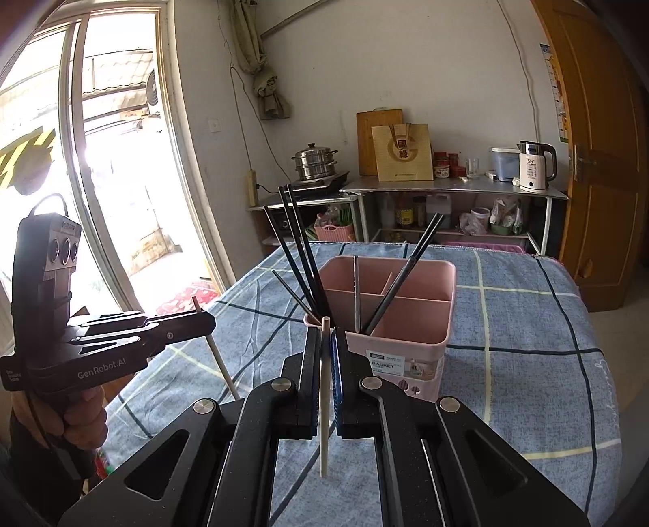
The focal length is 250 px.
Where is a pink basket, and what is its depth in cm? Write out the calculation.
Pixel: (329, 233)
Opposite edges: (316, 234), (354, 233)
Apparent size = sqrt((354 - 316)**2 + (234 - 233)**2) = 38 px
Actual size ~ 22.1 cm
Distance = focal length * actual size / apparent size = 250 * 22.1 / 38 = 145.4 cm
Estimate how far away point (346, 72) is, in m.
1.245
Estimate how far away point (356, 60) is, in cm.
117.0
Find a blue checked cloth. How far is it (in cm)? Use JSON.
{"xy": [526, 363], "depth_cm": 23.0}
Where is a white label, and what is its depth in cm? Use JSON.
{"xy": [384, 363], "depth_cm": 22.7}
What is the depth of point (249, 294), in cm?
52.8
